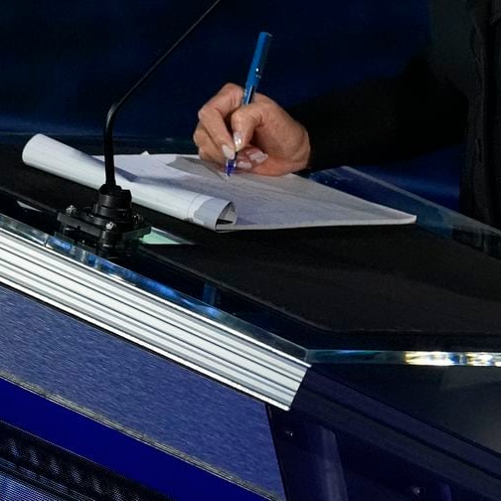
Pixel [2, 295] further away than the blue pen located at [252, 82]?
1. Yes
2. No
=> 2
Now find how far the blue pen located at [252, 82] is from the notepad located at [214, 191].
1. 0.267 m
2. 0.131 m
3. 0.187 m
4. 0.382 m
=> 3
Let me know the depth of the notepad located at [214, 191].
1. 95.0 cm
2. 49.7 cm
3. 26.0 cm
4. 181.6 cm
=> 4
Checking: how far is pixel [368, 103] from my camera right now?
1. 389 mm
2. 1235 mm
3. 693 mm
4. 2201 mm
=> 4
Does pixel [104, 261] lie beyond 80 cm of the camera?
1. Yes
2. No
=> 1
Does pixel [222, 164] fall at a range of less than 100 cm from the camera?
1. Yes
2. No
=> 2
